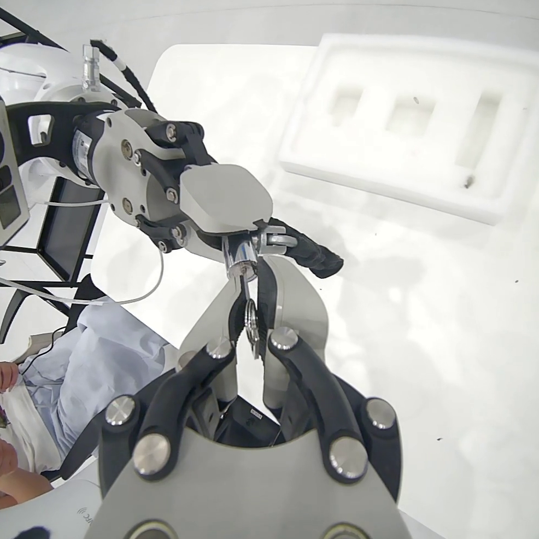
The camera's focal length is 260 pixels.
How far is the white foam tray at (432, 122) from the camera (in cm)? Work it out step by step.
True span ≈ 21.1 cm
Edges: (395, 197), (437, 38)
Span in pixels = sqrt((437 - 395)^2 + (197 - 38)^2) = 164 px
Depth = focal length * true span / span in pixels = 260 * 21.1 / 164 = 33.5 cm
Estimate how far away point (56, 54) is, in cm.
20.5
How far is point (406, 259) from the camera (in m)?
0.359
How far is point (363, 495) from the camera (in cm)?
5.2
